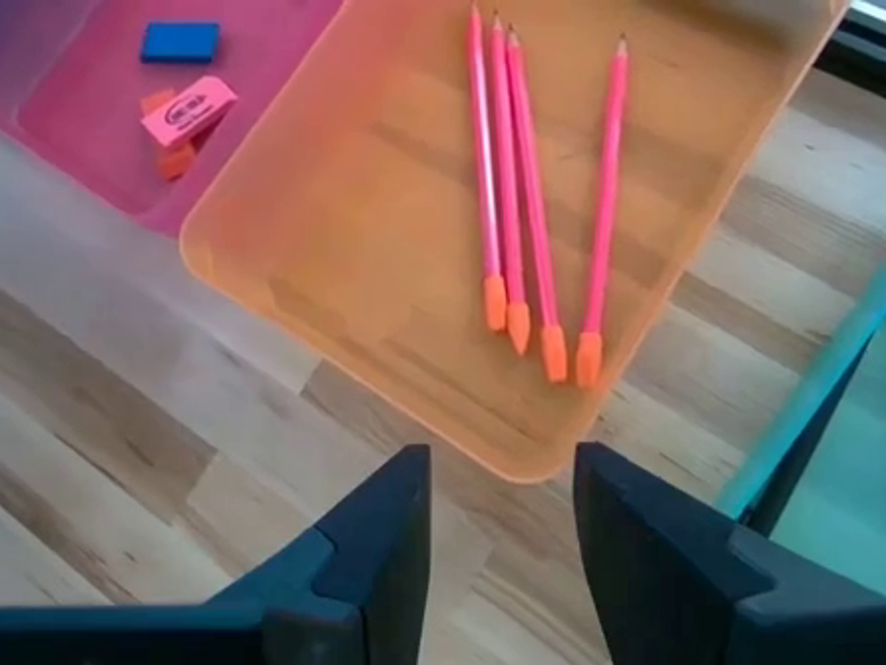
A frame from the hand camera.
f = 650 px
Q1. Between the red-orange eraser @ column 552, row 335 and the orange bin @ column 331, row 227, which sits closer to the tool tip? Tell me briefly.
A1. Should be the red-orange eraser.

Q2. Along the approach direction, how far is the pink pencil @ column 588, row 361 past the fingertips? Tell me briefly.
A2. 18.4 centimeters from the fingertips.

Q3. Looking at this frame, how far are the fingertips from the blue eraser @ column 178, row 40? Tell me briefly.
A3. 36.4 centimeters, roughly.

Q4. So if I just push forward from here, do I pass within 5 centimeters of the pink pencil @ column 588, row 361? Yes or no?
A4. No

